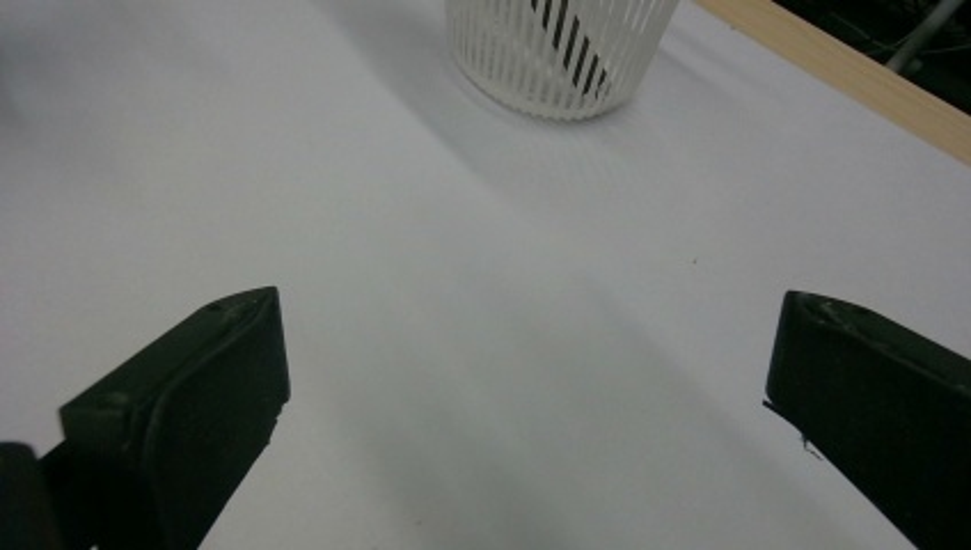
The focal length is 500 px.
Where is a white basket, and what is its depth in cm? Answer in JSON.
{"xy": [555, 53], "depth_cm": 25.0}
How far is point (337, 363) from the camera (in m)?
0.208
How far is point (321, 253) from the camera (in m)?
0.236
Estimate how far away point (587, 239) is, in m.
0.249
